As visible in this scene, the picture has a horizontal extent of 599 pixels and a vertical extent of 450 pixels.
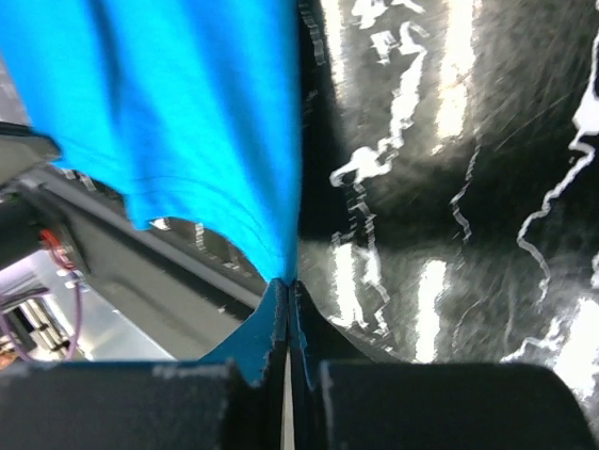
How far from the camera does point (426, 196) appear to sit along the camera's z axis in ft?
0.376

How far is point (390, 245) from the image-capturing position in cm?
13.3

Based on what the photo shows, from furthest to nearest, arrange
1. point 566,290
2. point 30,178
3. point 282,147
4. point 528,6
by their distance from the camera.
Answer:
point 30,178
point 282,147
point 566,290
point 528,6

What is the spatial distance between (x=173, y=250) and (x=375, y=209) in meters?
0.175

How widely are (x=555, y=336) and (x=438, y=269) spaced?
0.113ft

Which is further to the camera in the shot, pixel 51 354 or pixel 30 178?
pixel 51 354

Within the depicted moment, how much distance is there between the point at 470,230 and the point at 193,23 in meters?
0.103

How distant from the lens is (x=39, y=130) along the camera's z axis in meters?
0.263

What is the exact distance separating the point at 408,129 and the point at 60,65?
7.29 inches

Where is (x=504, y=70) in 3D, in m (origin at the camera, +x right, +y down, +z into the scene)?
(0.042, -0.032, 0.087)

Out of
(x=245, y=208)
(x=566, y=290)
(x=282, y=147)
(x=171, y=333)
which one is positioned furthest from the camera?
(x=171, y=333)

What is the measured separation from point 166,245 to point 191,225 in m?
0.059

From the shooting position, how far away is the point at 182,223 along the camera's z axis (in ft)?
0.743

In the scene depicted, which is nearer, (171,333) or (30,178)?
(171,333)

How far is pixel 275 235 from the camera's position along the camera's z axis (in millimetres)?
146

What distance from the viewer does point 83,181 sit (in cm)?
30.6

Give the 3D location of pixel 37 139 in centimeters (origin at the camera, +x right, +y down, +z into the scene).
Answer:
(-16.1, -5.3, 25.4)

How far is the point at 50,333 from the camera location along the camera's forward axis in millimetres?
1183

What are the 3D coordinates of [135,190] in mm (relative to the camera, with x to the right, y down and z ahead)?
(-83, -17, 209)

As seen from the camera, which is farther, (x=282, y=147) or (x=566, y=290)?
(x=282, y=147)

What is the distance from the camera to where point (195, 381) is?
0.033 m

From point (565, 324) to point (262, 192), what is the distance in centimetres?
9.5

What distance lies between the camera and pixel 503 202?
0.331 ft
